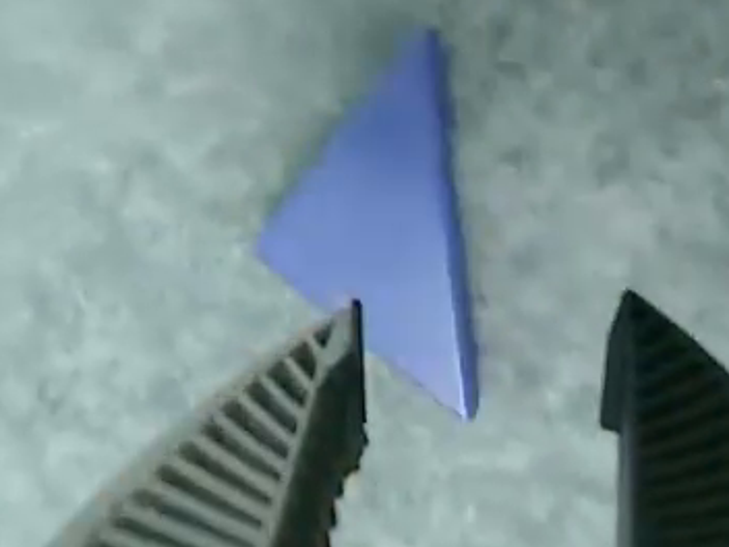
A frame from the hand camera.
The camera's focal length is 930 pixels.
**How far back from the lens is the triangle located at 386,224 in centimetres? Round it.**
15

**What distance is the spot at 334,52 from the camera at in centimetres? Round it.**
15

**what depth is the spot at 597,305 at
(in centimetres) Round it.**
16

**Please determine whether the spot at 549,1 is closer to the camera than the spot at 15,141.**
Yes

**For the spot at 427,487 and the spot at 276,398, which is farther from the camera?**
spot at 427,487

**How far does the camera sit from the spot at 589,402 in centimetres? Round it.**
16

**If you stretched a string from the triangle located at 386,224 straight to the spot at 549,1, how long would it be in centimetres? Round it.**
4

